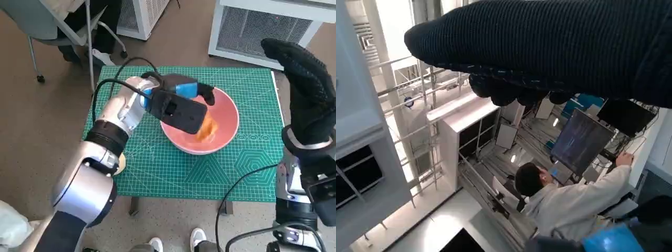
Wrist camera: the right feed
- Distance of the spot at pixel column 438, row 27 from the lens? (in cm)
- 7.8 centimetres.
- The spot at pixel column 472, row 28 and the spot at pixel column 565, row 202: how much farther off is the second one? (in cm)
- 95.8 centimetres.
- Okay, the spot at pixel column 585, row 75 versus the spot at pixel column 564, row 233: which one's closer to the camera?
- The spot at pixel column 585, row 75.
- What's the depth to the spot at pixel column 529, row 192? (in cm)
- 118.2 centimetres.
- Could you estimate how far the spot at pixel column 550, row 69 is from the camera? (in cm)
- 6.5 centimetres.
- Estimate the distance that separates the spot at pixel column 438, row 27 and the spot at pixel column 565, row 202. (in cm)
- 108.9 centimetres.
- How far apart are the spot at pixel column 529, row 192 and the spot at pixel column 550, row 69 in real space, point to point? (in cm)
- 119.3 centimetres.
